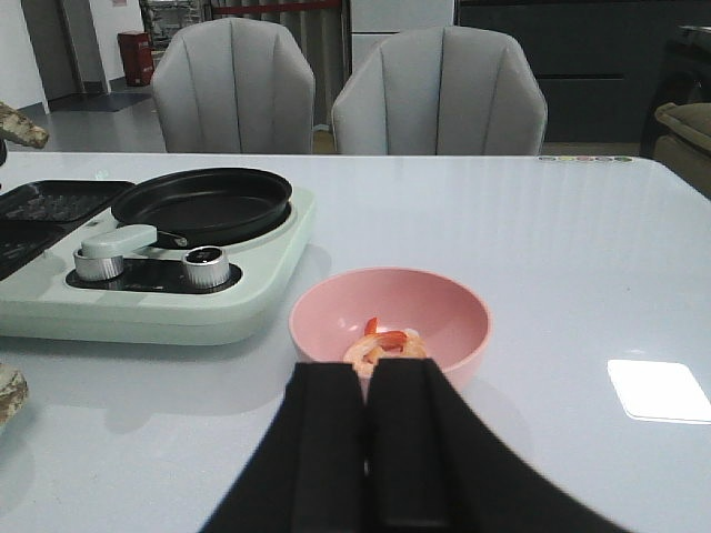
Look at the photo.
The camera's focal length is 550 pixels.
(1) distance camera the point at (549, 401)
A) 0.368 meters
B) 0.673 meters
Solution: A) 0.368 meters
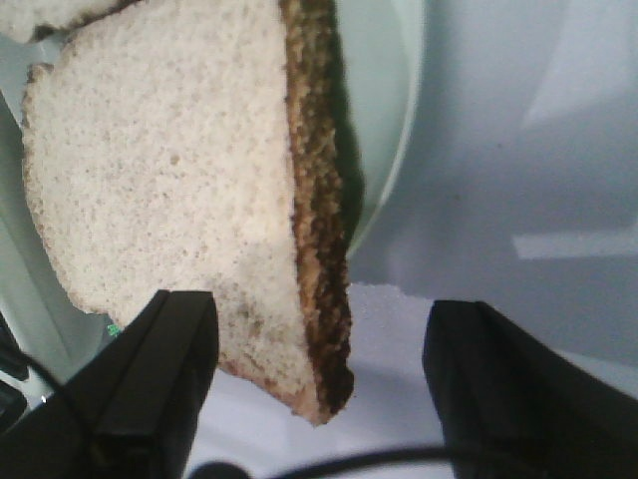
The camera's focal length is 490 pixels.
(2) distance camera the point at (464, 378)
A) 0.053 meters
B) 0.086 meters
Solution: B) 0.086 meters
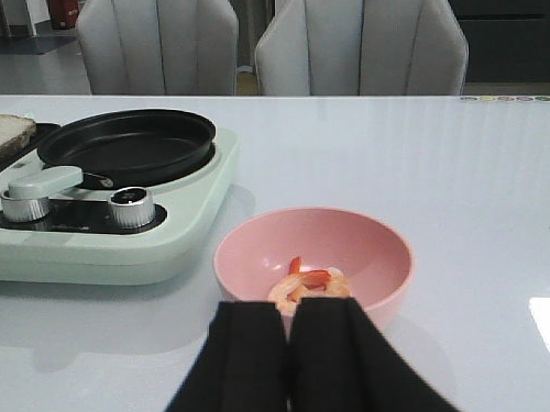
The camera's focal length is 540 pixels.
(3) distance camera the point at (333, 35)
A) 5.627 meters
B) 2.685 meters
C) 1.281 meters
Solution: C) 1.281 meters
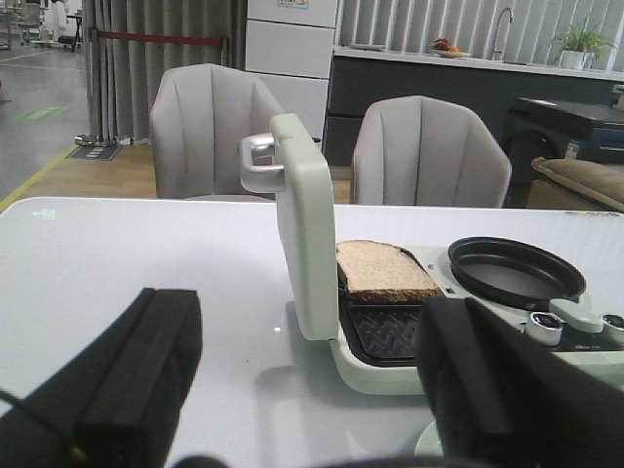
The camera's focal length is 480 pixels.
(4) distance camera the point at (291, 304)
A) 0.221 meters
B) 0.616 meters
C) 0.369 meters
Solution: B) 0.616 meters
